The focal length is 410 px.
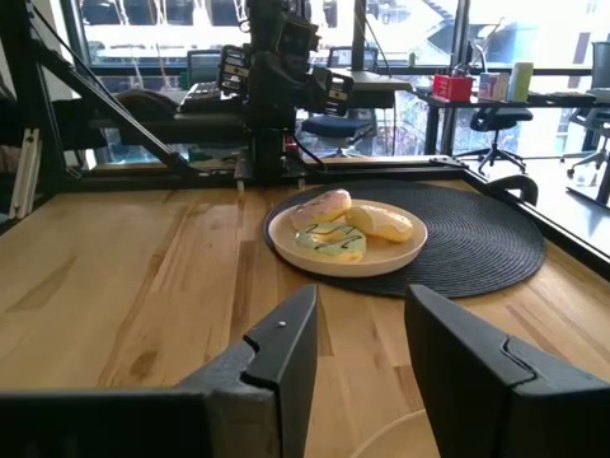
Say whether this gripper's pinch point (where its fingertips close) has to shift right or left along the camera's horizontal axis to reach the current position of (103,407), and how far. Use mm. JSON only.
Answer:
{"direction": "left", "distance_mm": 34}

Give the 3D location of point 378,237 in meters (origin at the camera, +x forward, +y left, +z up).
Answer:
(0.498, -0.090, -0.010)

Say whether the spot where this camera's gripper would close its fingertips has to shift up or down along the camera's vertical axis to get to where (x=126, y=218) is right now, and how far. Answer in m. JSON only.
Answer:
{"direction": "up", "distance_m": 0.034}

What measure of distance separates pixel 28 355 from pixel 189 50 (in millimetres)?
3208

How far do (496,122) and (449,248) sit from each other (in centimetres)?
298.9

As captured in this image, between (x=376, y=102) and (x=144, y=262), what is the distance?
81.4cm

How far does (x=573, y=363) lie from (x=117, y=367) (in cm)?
37.1

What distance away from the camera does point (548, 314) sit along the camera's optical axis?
0.384 metres

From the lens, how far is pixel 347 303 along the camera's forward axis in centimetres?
40.9

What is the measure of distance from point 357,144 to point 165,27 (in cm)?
172.4

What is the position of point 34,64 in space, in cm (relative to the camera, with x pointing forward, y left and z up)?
(63.0, 40.0, 24.4)

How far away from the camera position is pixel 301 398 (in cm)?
7.7

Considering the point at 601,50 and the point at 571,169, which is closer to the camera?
the point at 601,50

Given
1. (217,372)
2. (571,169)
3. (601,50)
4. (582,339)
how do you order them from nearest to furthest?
(217,372) → (582,339) → (601,50) → (571,169)

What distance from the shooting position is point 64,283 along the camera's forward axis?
0.453 metres

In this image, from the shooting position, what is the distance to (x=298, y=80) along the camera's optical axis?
0.553m

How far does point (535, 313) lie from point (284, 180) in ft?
1.567

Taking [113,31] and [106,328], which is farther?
[113,31]

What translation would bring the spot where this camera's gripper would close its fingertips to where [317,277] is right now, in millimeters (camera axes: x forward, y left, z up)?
(346, 3, -35)

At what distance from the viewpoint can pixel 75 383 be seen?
0.319 metres

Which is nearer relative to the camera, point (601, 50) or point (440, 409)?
point (440, 409)

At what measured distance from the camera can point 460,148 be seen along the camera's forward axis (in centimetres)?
358.3

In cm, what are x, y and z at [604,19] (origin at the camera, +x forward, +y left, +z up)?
(319.5, -245.1, 171.4)

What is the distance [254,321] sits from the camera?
38.6 centimetres

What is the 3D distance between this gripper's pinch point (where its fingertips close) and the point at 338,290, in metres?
0.326

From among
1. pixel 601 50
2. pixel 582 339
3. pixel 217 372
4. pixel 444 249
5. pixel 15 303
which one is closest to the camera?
pixel 217 372

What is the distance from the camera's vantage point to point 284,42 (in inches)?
21.70
